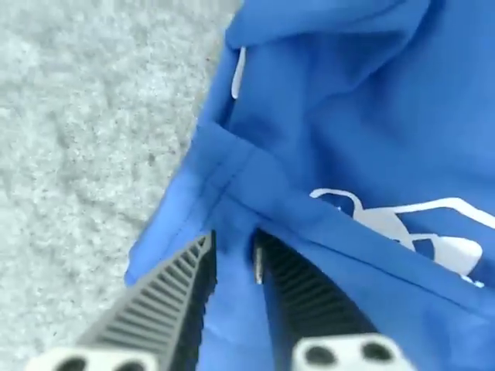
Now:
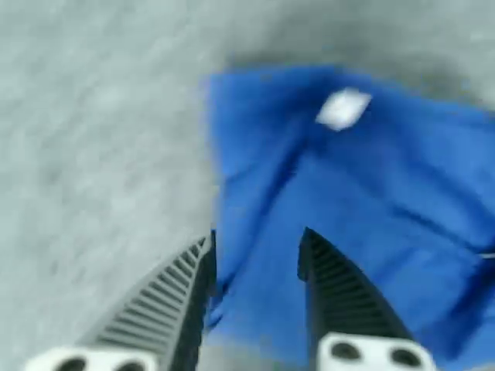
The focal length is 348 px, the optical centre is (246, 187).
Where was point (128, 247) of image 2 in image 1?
hidden
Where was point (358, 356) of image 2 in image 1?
on the gripper
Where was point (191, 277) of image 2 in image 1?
on the gripper
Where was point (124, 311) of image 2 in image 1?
on the gripper
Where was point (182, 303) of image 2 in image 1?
on the gripper
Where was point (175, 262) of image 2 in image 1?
on the gripper
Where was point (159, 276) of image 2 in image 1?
on the gripper
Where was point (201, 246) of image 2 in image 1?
on the gripper
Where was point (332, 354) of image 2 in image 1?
on the gripper
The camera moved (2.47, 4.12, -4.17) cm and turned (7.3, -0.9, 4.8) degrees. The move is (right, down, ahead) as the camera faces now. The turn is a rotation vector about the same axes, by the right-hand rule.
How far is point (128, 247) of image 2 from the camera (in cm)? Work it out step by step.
Match in image 1: hidden, so can't triangulate
Depth ≈ 20.4 cm
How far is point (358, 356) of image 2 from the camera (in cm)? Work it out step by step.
Match in image 1: it moves with the camera, so can't triangulate
Depth ≈ 7.2 cm
